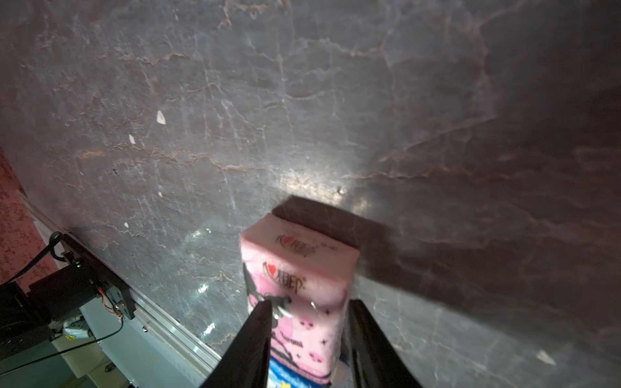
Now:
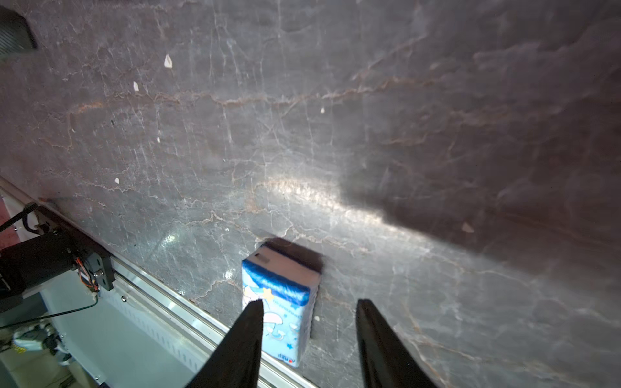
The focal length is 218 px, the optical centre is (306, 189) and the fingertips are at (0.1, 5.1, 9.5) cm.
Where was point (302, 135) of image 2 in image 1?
[317, 214]
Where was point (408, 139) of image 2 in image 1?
[461, 242]
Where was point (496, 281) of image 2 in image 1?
out of view
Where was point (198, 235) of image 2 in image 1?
[208, 290]
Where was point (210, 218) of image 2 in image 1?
[219, 277]
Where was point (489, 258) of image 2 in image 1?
out of view
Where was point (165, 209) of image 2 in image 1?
[174, 259]
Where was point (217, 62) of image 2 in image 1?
[213, 124]
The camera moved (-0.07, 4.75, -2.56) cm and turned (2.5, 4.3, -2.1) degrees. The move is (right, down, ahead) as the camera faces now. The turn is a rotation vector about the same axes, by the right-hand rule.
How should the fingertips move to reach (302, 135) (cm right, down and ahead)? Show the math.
In image 1: (317, 214)
Lens distortion: small
Corrected for the turn = (317, 214) rotated by (-2.5, -4.3, 2.1) degrees = (300, 224)
Disparity in y = 224 - 135 = 89 px
Pixels from centre = 224 - 189 = 35 px
Depth = (focal length * move down - pixels from centre * move ahead) / disparity = (218 * 4.75 - 35 * (-2.56)) / 89 = (1035.5 - (-89.6)) / 89 = 1125.1 / 89 = 12.6 cm
Right of the camera = (x - centre x) * depth / focal length = (302 - 306) * 12.6 / 218 = -0.2 cm
Down from the camera = (y - centre y) * depth / focal length = (135 - 189) * 12.6 / 218 = -3.1 cm
From the fingertips = (right, down, depth) - fingertips = (-0.2, -3.1, 12.6) - (0.1, 5.1, 9.5) = (-0.3, -8.2, 3.1) cm
If I closed now, would that point be between the fingertips? no
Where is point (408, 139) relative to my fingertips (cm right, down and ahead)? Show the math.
In image 1: (461, 242)
Lens distortion: small
Corrected for the turn = (461, 242) rotated by (-2.5, -4.3, 2.1) degrees = (437, 255)
Disparity in y = 255 - 139 = 116 px
Pixels from centre = 255 - 189 = 66 px
Depth = (focal length * move down - pixels from centre * move ahead) / disparity = (218 * 4.75 - 66 * (-2.56)) / 116 = (1035.5 - (-168.96)) / 116 = 1204.46 / 116 = 10.4 cm
Right of the camera ~ 4.9 cm
Down from the camera ~ -2.2 cm
From the fingertips = (right, down, depth) - fingertips = (4.9, -2.2, 10.4) - (0.1, 5.1, 9.5) = (4.8, -7.3, 0.9) cm
If I closed now, would that point be between the fingertips? no
